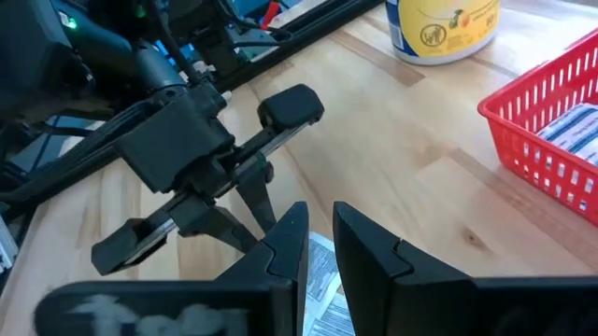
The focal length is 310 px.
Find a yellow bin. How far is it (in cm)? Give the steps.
Location: (443, 29)
Edges: (391, 32), (494, 32)
Size in the image = 494 − 391 = 103 px
Actual size ≈ 10.0 cm
Depth = focal length × actual size / size in the image = 310 × 10.0 / 103 = 30.1 cm
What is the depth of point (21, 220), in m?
0.44
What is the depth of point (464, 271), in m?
0.19
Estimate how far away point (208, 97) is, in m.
0.16
